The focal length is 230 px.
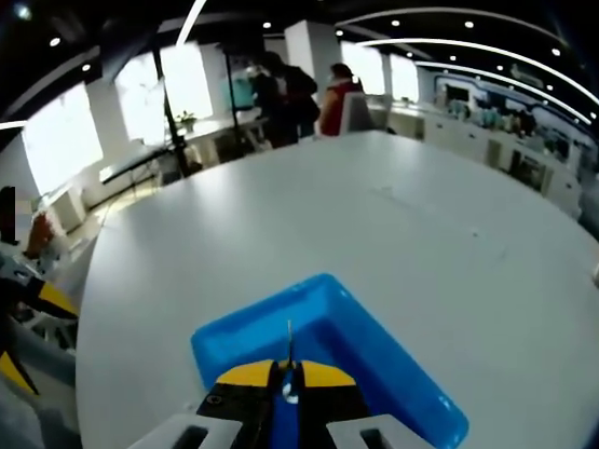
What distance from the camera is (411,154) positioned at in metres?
0.68

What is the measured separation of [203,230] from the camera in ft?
1.22

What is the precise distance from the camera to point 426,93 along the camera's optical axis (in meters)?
4.50

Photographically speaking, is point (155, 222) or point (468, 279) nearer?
point (468, 279)

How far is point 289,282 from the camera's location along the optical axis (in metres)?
0.26

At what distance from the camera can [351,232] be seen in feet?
1.09

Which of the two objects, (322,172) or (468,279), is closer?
(468,279)

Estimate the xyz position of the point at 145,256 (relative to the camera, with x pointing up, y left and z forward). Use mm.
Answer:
(-48, 263, 324)

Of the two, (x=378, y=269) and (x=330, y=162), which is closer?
(x=378, y=269)

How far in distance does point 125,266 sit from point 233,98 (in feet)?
5.53

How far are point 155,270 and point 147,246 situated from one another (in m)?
0.09

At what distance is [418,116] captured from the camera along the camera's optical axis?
2362mm

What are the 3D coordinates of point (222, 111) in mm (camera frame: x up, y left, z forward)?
(2097, 1348, 3650)

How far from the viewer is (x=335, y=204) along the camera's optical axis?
16.06 inches

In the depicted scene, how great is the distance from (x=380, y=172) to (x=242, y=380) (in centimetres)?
55.0

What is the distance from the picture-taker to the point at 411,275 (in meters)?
0.25

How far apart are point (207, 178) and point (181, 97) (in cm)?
373.1
